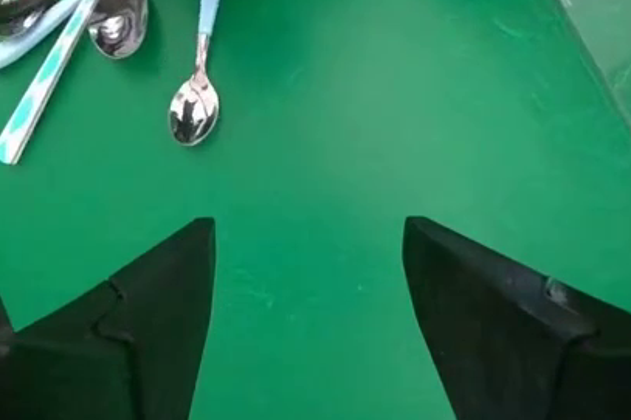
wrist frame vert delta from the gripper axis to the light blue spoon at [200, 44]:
0.8 cm up
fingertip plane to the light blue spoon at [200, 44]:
21.4 cm
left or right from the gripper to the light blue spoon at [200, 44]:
left
